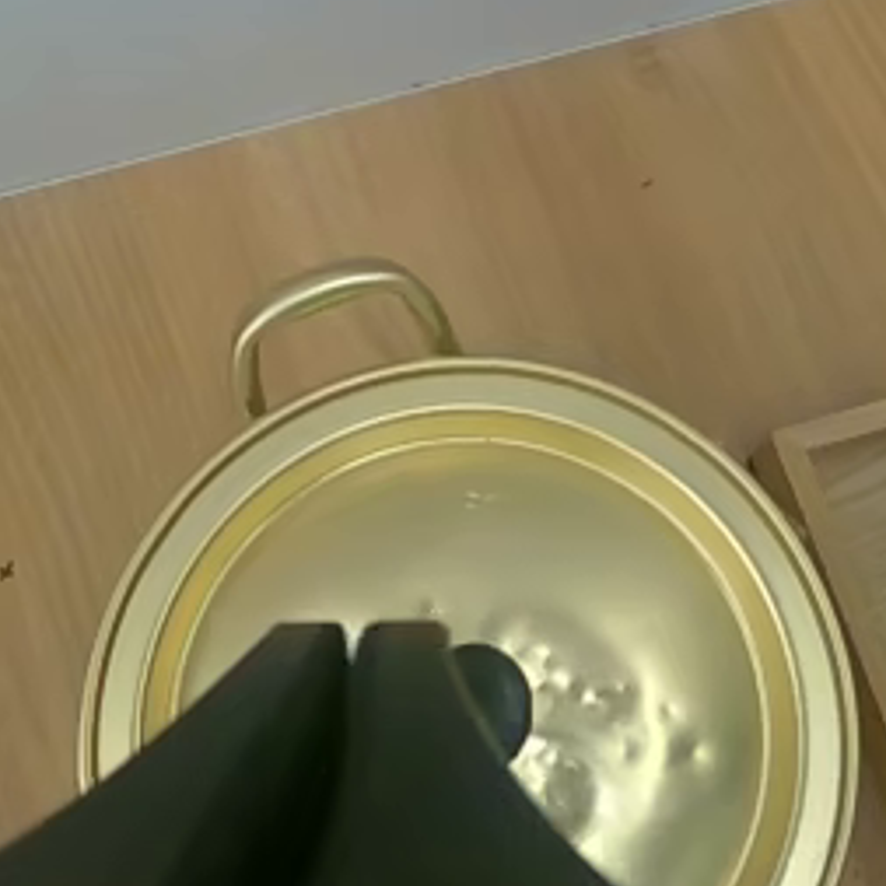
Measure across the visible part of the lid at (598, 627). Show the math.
Actual size: about 16.1 cm
Edges: (173, 504), (853, 701)
Size in the image = sqrt((853 - 173)^2 + (701 - 504)^2) = 708 px
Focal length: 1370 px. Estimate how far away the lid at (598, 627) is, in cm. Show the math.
Depth = focal length * actual size / size in the image = 1370 * 16.1 / 708 = 31.2 cm
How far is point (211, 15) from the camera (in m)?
0.38
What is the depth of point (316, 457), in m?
0.32
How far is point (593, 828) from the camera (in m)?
0.29
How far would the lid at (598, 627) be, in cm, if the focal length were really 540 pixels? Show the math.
Depth = focal length * actual size / size in the image = 540 * 16.1 / 708 = 12.3 cm
